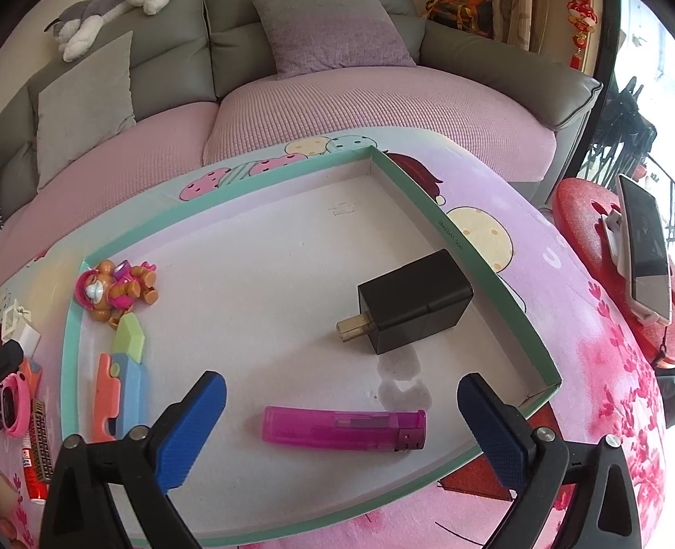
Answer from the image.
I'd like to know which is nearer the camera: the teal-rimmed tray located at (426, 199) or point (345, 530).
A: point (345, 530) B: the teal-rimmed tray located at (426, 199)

A: point (345, 530)

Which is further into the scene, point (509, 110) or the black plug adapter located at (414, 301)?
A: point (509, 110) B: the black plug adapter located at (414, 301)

A: point (509, 110)

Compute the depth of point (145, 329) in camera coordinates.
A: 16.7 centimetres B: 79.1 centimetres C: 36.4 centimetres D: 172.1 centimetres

A: 16.7 centimetres

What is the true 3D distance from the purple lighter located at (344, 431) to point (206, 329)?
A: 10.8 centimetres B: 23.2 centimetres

A: 10.8 centimetres

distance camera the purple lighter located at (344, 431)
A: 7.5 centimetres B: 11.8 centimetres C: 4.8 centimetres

B: 11.8 centimetres

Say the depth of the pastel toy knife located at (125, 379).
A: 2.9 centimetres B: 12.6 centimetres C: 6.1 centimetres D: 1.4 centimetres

B: 12.6 centimetres

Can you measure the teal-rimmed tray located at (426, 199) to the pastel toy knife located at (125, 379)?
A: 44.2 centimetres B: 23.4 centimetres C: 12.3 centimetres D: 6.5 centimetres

B: 23.4 centimetres

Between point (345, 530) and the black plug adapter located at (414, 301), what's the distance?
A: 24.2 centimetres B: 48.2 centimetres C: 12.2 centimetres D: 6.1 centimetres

C: 12.2 centimetres

